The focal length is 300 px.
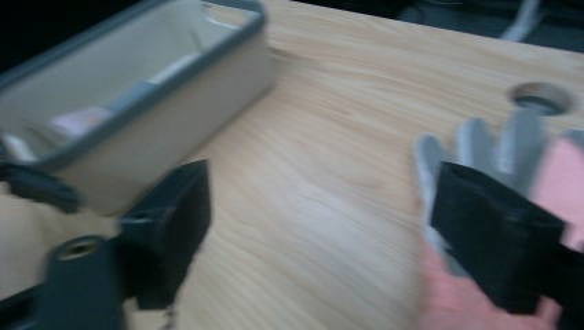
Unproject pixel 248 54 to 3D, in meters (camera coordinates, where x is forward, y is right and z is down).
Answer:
(0.303, -0.044, -0.112)

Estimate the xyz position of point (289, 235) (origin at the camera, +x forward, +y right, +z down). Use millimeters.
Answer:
(234, -1, 56)

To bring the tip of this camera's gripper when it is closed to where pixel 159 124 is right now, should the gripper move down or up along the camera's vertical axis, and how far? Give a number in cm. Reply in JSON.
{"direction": "up", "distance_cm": 4.2}

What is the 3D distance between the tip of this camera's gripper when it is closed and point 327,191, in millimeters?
145

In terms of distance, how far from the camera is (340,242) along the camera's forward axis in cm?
22.3

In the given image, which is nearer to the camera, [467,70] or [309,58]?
[467,70]

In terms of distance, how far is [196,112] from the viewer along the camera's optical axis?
28.9cm

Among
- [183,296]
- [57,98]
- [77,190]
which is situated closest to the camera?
[183,296]

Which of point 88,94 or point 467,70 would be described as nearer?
point 467,70

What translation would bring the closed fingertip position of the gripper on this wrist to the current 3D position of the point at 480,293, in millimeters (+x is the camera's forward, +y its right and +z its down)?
(39, 87, 59)

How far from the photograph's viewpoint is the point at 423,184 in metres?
0.217

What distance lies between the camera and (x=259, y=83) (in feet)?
1.111

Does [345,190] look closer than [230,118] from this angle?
Yes

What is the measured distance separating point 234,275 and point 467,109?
258mm

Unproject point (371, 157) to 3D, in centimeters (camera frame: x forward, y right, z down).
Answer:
(26.8, 7.1, -0.6)

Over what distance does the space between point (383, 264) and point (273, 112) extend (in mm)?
199

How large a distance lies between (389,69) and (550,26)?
1418 mm

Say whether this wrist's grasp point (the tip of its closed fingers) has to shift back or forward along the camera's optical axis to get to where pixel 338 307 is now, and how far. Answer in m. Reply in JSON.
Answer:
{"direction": "forward", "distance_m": 0.083}

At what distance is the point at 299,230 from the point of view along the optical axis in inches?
9.30

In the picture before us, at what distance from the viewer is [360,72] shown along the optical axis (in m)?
0.351

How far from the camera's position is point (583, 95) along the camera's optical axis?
26.8 cm

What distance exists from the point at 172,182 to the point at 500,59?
0.372 m

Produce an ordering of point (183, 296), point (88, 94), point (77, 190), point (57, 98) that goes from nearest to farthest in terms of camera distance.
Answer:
point (183, 296) → point (77, 190) → point (57, 98) → point (88, 94)

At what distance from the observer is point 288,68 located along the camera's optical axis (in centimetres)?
38.4

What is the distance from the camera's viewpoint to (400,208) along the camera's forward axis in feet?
0.761

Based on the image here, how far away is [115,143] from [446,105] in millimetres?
302

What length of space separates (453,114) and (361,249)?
0.537 ft
